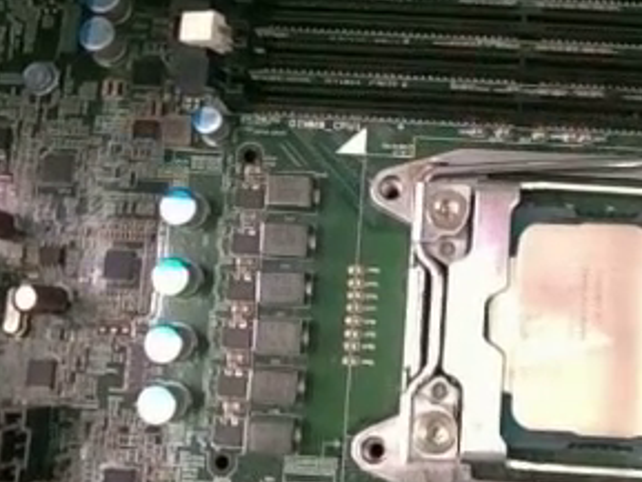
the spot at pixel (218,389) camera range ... 0.19 m
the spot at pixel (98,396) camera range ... 0.20 m
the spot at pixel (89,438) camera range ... 0.20 m
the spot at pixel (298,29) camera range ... 0.20 m
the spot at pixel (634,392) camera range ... 0.17 m
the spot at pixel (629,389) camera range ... 0.17 m
